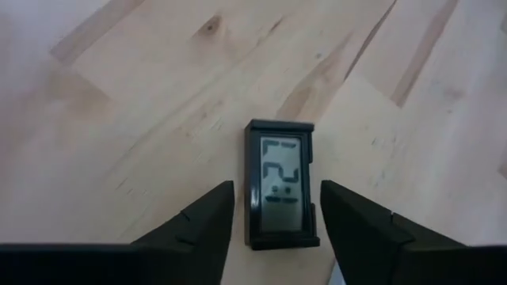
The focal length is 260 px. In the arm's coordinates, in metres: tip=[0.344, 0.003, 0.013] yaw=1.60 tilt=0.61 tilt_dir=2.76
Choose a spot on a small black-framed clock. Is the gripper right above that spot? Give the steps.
Small black-framed clock: pixel (282, 184)
Where the gripper would land: (266, 190)
Error right in the picture: about 0.009 m
Error up in the picture: about 0.003 m
Picture right, in the arm's axes = (cos(yaw), sin(yaw)) = (cos(1.60), sin(1.60)) = (-0.029, 1.000)
Picture up, in the arm's axes = (-sin(yaw), cos(yaw)) = (-1.000, -0.029)
Move = error right * picture right + error up * picture up = 0.009 * (-0.029, 1.000) + 0.003 * (-1.000, -0.029) = (-0.003, 0.009) m
New position = tip + move = (0.344, 0.003) + (-0.003, 0.009) = (0.341, 0.012) m
Distance to move = sqrt((-0.003)^2 + 0.009^2) = 0.009 m
Lined up (within 0.02 m)? 0.009 < 0.02, so yes
